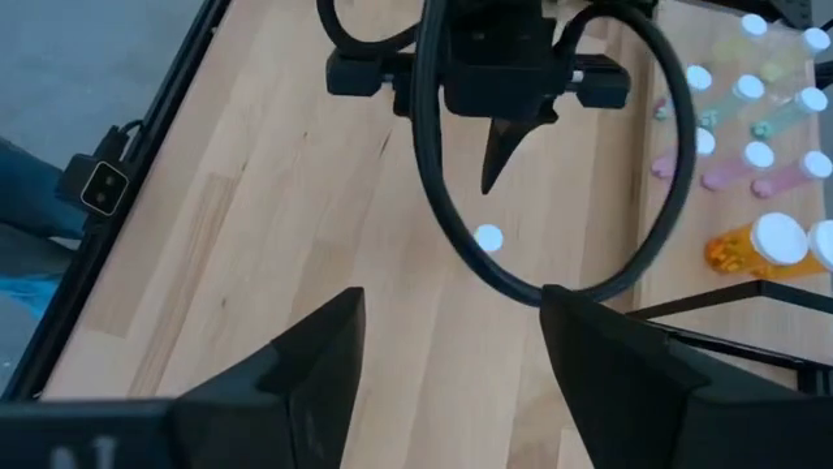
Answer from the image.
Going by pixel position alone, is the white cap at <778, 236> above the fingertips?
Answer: Yes.
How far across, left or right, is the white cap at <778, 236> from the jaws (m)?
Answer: 0.30 meters right, approximately.
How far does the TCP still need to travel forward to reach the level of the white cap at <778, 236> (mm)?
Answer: That'd be 238 millimeters.
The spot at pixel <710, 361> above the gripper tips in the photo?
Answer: No.
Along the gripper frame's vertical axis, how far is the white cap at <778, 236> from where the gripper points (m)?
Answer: Shift 0.07 meters down.
